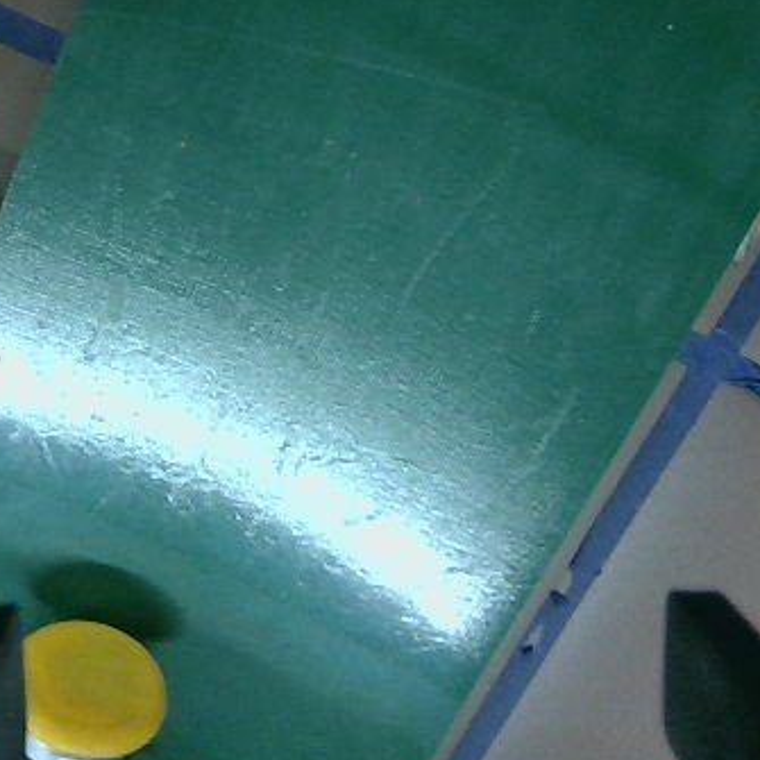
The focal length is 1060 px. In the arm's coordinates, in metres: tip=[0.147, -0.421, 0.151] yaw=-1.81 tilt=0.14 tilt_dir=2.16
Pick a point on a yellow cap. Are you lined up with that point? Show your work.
Yellow cap: pixel (96, 684)
Going straight down, the gripper lands at: (344, 416)
Offset right in the image ~ -0.057 m
Offset up in the image ~ -0.060 m
Image right, in the arm's axes = (cos(yaw), sin(yaw)) = (cos(-1.81), sin(-1.81)) = (-0.237, -0.972)
Image up, in the arm's axes = (-sin(yaw), cos(yaw)) = (0.972, -0.237)
Move = offset right * image right + offset up * image up = -0.057 * (-0.237, -0.972) + (-0.060) * (0.972, -0.237) = (-0.045, 0.070) m
Goal = tip + move = (0.147, -0.421) + (-0.045, 0.070) = (0.102, -0.351) m
Distance to move = sqrt((-0.045)**2 + 0.070**2) = 0.083 m
Lined up (within 0.02 m)? 0.083 >= 0.02, so no
